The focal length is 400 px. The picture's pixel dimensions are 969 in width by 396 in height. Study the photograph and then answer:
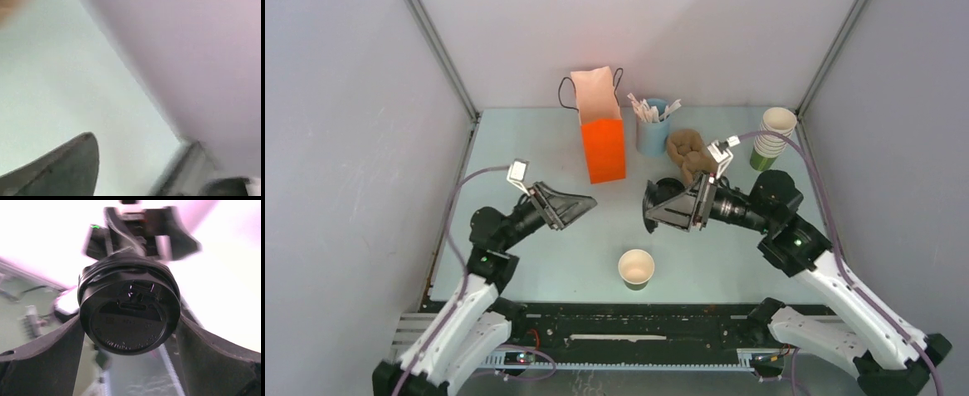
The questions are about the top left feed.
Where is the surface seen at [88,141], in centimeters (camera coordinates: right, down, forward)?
(-1.4, 1.5, 14.4)

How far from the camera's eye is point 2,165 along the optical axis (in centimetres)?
46.9

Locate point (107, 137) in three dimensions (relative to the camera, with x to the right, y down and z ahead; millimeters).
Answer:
(-33, 61, 635)

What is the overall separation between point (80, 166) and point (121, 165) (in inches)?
19.63

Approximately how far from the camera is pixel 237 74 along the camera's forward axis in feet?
2.751

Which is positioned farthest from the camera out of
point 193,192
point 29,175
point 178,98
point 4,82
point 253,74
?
point 178,98

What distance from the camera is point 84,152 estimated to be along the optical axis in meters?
0.137

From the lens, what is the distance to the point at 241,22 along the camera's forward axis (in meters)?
0.799

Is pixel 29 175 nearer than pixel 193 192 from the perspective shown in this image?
Yes

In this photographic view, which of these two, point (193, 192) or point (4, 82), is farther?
point (193, 192)

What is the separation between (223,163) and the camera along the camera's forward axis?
3.021 ft

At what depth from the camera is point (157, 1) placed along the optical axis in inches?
33.78

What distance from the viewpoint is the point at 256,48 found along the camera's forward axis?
804 millimetres

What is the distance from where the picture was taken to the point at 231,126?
2.896ft

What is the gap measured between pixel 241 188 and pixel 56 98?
296 millimetres

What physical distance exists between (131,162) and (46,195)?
54.6 cm

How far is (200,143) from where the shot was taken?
88.5 cm

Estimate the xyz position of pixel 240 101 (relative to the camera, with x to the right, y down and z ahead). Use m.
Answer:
(0.245, 0.008, 0.854)

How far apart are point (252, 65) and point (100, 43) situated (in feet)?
1.048

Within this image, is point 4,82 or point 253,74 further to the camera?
point 253,74

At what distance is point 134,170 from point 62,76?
0.605ft

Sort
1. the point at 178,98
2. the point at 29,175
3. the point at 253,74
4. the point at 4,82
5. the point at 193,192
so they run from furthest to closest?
the point at 178,98
the point at 253,74
the point at 193,192
the point at 4,82
the point at 29,175

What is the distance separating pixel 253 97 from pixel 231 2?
211 millimetres
